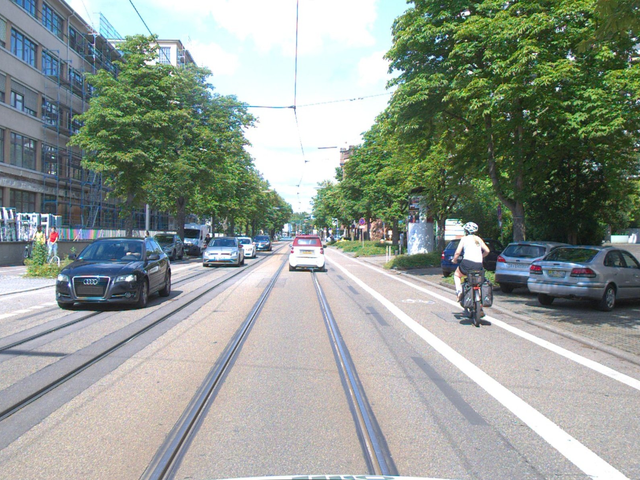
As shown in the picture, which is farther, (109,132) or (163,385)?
(109,132)

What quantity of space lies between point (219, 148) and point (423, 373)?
1547 inches

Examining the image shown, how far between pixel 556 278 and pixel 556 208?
659 inches

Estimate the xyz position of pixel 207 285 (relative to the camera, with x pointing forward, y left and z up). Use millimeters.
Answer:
(19736, 3443, -1325)

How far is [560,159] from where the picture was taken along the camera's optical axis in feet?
86.1

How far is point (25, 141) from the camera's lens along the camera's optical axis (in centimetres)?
5277

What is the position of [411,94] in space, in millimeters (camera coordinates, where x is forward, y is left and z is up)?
(25721, -3612, 5519)

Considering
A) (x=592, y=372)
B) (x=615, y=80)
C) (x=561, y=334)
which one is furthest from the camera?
(x=615, y=80)

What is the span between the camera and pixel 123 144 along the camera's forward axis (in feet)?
103

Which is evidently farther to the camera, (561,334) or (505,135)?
(505,135)

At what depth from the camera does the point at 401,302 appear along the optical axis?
1551 cm

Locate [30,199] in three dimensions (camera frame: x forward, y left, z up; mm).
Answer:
(52988, 23968, 3217)

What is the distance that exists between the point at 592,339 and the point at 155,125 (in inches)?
1031

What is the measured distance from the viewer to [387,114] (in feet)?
86.7

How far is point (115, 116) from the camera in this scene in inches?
1203

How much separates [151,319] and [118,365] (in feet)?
13.9

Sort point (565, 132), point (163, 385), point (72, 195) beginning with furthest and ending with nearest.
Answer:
point (72, 195) → point (565, 132) → point (163, 385)

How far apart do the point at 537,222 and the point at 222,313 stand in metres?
22.0

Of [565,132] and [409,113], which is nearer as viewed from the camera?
[565,132]

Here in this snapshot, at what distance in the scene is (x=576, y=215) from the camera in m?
29.2

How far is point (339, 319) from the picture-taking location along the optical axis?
12065 mm

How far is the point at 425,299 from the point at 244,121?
102 ft

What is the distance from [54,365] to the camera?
297 inches
